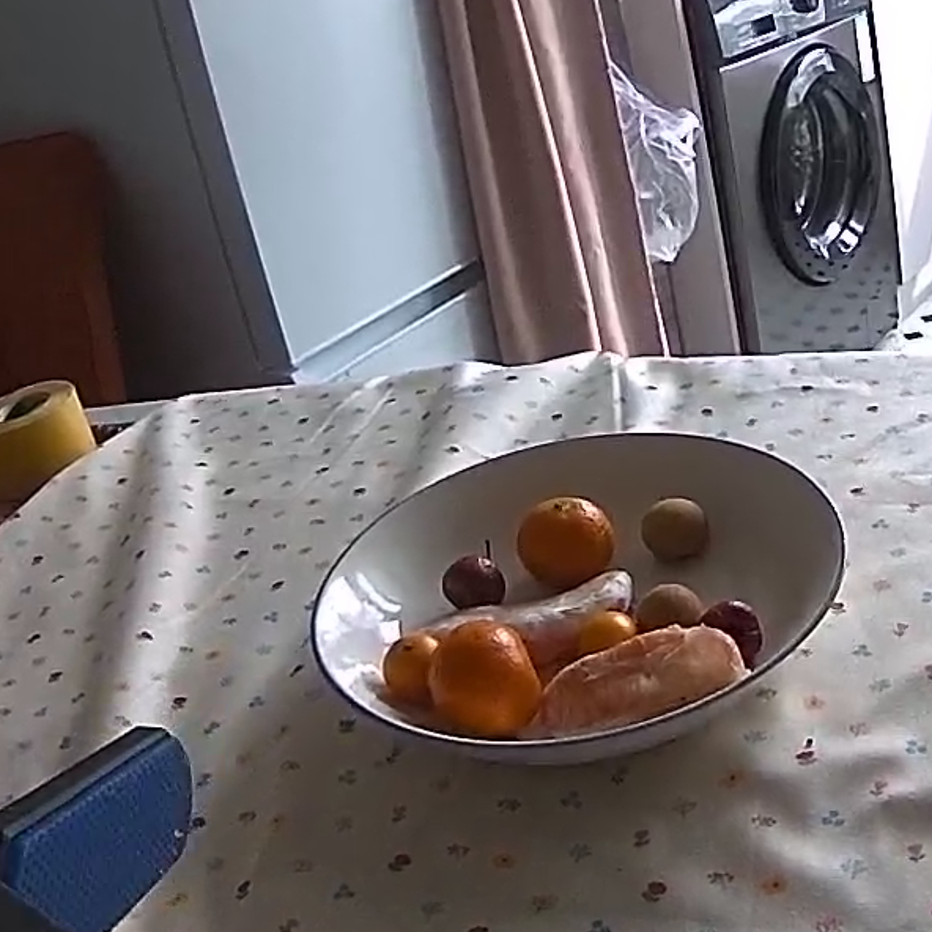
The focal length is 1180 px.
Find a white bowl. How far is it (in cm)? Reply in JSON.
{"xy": [776, 531], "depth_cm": 46.4}
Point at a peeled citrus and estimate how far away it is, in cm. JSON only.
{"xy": [488, 687], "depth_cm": 39.1}
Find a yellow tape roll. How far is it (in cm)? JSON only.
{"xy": [33, 432], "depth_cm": 68.9}
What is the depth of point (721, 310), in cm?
185.9
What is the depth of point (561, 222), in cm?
142.2
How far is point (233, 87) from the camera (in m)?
1.119
